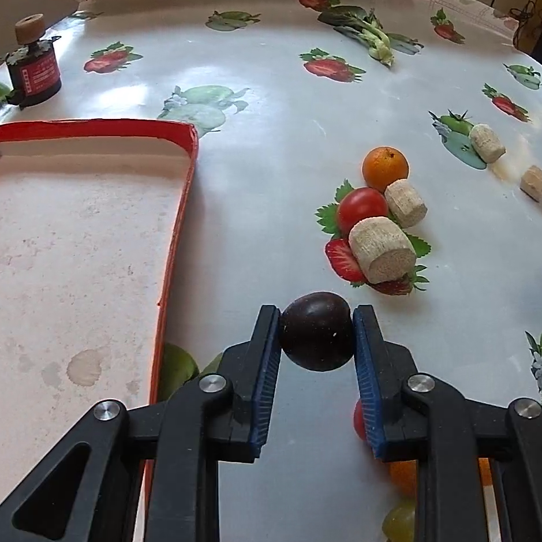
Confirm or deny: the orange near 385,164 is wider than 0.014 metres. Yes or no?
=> Yes
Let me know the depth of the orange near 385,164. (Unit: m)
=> 0.250 metres
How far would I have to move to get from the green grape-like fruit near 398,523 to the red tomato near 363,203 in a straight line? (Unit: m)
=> 0.181 metres
